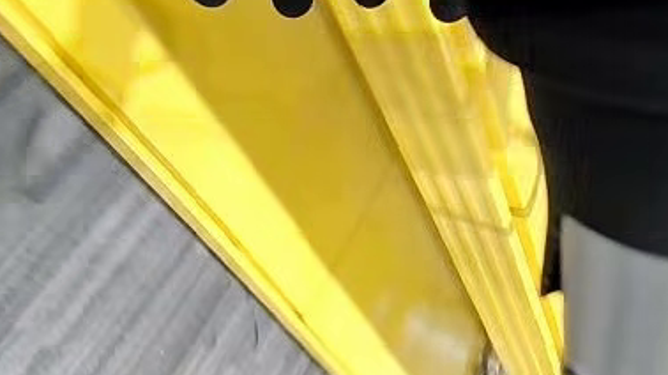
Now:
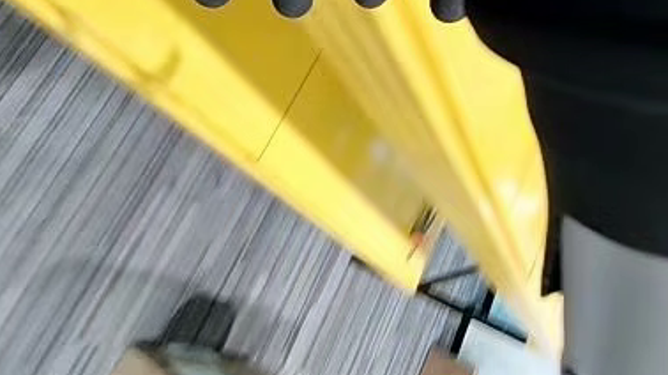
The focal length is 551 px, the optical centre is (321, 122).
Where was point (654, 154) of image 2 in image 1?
on the gripper
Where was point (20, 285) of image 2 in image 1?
out of view
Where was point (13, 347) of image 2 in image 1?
out of view
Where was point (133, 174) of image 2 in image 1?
[179, 330]
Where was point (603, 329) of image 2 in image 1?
on the gripper
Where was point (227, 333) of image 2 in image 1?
out of view
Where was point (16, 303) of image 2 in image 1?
out of view
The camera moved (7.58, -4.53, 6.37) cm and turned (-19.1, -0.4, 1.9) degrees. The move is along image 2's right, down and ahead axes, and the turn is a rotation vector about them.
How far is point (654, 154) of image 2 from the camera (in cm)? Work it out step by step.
Same point in image 1: it moves with the camera, so can't triangulate
Depth ~ 5.8 cm
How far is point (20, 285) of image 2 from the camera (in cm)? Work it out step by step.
Same point in image 1: out of view, so can't triangulate
Depth ~ 71.8 cm
